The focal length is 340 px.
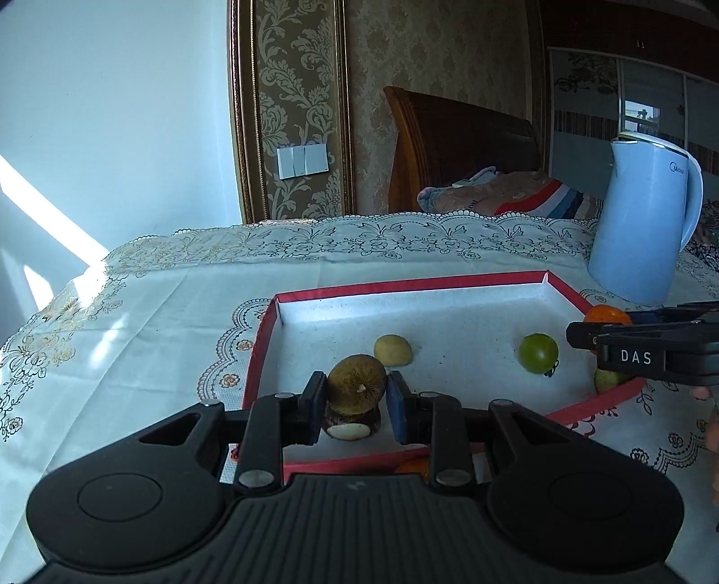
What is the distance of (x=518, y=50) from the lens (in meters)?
1.813

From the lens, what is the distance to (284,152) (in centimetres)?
86.2

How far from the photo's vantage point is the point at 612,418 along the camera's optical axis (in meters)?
0.201

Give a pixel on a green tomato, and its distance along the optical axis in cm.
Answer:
(538,353), 24.2 cm

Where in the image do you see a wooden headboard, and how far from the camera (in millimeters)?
[459,148], 1367 millimeters

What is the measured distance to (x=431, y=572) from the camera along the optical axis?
0.037 m

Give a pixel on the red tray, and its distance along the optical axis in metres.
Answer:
(405, 284), 0.339 metres

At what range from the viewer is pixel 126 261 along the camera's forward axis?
0.532m

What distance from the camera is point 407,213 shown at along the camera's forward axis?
638 millimetres

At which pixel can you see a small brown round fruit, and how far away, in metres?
[356,389], 0.141 metres

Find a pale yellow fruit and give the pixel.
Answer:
(392,349)

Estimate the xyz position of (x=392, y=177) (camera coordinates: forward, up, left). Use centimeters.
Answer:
(123.9, 47.2, -14.2)

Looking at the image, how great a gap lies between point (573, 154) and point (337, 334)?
3.698 meters

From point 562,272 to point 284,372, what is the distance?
41.1cm

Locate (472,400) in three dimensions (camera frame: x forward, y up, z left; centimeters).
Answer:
(23.8, -7.7, -8.9)

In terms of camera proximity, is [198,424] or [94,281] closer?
[198,424]

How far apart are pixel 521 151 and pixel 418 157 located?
1304mm

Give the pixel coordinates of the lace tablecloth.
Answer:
(148, 306)

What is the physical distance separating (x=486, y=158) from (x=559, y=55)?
242.9 cm

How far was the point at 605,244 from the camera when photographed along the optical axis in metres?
0.381

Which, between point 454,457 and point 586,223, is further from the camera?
point 586,223

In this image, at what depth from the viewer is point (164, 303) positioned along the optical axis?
1.255ft

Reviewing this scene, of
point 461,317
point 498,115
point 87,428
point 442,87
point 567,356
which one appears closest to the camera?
point 87,428
